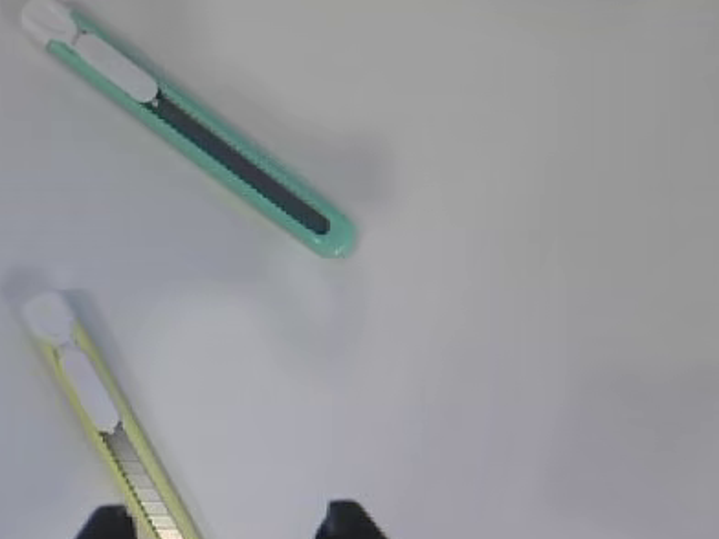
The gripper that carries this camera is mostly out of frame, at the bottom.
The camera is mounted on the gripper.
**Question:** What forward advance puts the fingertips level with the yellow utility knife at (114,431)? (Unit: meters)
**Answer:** 0.147

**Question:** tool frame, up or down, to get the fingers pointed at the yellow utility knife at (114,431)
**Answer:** down

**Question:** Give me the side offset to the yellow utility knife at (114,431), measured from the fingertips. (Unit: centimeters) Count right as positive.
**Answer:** -3.1

